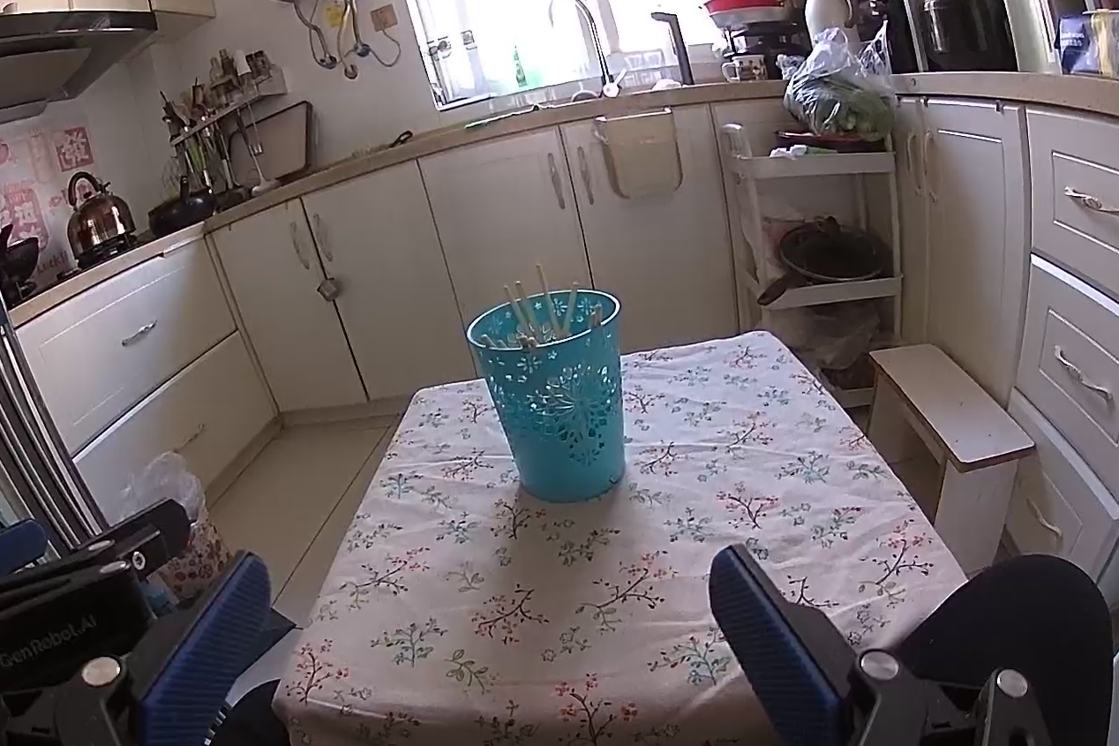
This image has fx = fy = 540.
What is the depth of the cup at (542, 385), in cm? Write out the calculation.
Physical size ≈ 11.0 cm
Edges: (487, 387), (622, 383)
Size in pixels = sqrt((622 - 487)^2 + (387 - 383)^2) = 135 px
Depth = focal length * physical size / size in pixels = 540 * 11.0 / 135 = 44.0 cm
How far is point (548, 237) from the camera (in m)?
1.30
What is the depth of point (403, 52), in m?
1.58
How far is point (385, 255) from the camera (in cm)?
141.3
